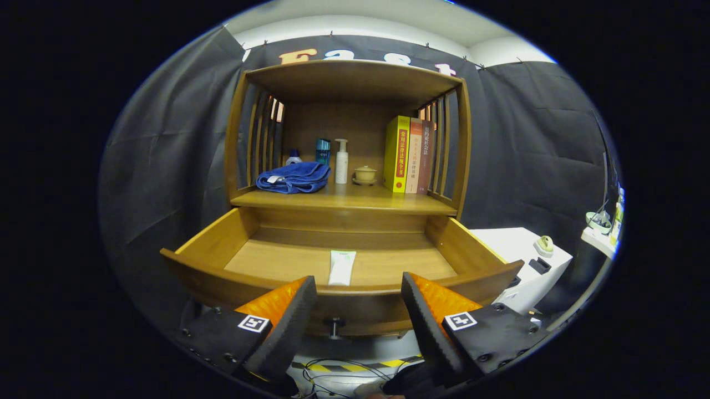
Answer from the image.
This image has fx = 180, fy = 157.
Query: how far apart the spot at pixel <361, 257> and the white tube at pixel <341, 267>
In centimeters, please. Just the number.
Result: 6.5
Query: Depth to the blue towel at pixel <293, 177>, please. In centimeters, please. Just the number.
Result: 46.6
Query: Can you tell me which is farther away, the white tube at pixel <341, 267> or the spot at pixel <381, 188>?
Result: spot at pixel <381, 188>
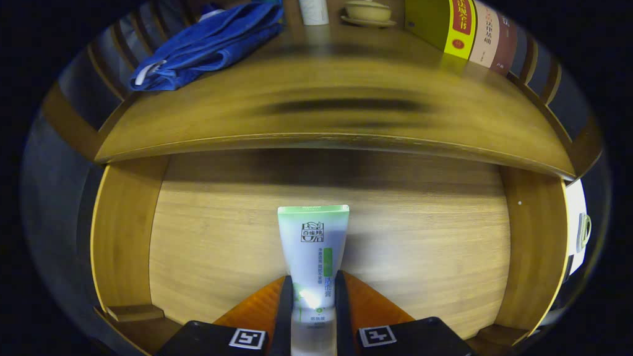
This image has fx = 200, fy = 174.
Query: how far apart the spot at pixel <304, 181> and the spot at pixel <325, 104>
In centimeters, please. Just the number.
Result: 12.7
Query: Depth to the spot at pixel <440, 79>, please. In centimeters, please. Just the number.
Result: 12.9
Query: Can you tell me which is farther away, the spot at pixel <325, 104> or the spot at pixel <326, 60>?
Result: spot at pixel <326, 60>
